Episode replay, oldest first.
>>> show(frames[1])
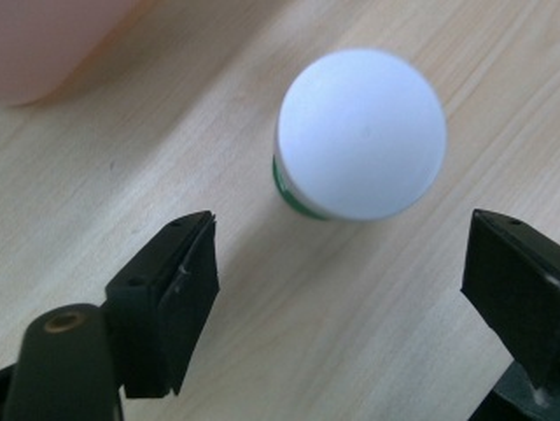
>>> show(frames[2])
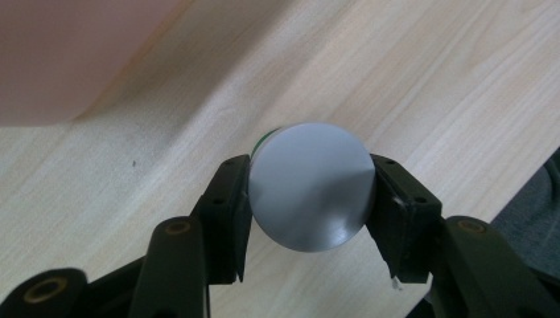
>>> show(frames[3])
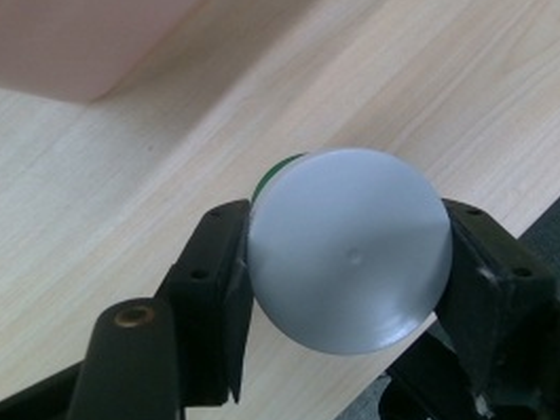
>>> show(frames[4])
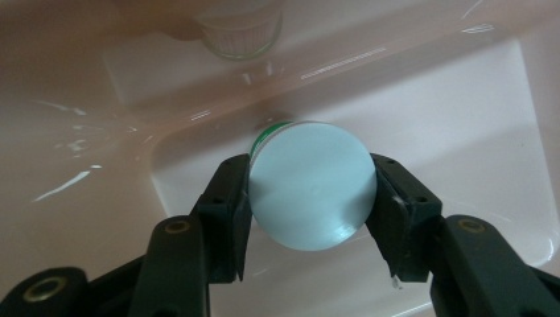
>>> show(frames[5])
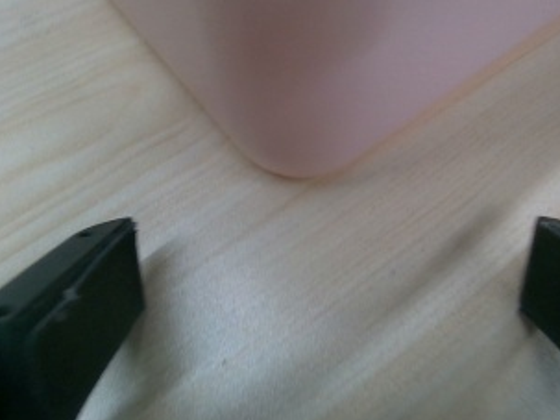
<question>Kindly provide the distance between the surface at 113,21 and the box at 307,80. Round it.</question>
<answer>Just about 10 centimeters.</answer>
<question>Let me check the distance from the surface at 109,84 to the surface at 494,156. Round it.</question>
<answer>About 12 centimeters.</answer>
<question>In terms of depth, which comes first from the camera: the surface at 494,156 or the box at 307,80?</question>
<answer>The box at 307,80.</answer>
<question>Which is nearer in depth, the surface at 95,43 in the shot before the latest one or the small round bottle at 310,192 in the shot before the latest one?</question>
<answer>The small round bottle at 310,192 in the shot before the latest one is the nearer one.</answer>
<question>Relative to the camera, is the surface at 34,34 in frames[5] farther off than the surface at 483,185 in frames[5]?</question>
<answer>yep</answer>
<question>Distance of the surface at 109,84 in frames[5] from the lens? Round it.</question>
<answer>Around 12 centimeters.</answer>
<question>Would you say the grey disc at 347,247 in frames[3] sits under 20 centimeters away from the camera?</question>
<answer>yep</answer>
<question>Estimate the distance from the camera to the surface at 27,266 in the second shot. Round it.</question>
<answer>I'd estimate 13 centimeters.</answer>
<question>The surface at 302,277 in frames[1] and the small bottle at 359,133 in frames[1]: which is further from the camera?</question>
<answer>It would be the surface at 302,277 in frames[1].</answer>
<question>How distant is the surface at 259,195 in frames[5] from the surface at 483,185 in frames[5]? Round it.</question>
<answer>Somewhere around 6 centimeters.</answer>
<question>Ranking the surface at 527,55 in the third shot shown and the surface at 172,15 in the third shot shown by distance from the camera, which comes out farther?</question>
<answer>The farther one is the surface at 527,55 in the third shot shown.</answer>
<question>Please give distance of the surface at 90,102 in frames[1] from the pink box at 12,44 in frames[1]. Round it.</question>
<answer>Straight line: 3 centimeters.</answer>
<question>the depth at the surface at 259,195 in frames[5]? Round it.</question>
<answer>Depth: 11 centimeters.</answer>
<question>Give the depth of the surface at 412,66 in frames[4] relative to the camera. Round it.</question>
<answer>Approximately 15 centimeters.</answer>
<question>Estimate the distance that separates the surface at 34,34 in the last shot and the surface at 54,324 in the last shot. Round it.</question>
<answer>The distance is about 12 centimeters.</answer>
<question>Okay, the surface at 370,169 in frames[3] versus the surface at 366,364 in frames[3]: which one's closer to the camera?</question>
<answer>The surface at 370,169 in frames[3] is closest.</answer>
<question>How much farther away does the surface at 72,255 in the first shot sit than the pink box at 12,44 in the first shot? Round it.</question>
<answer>Estimated 3 centimeters.</answer>
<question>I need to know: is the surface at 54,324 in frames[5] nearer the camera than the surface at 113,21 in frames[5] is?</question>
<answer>yep</answer>
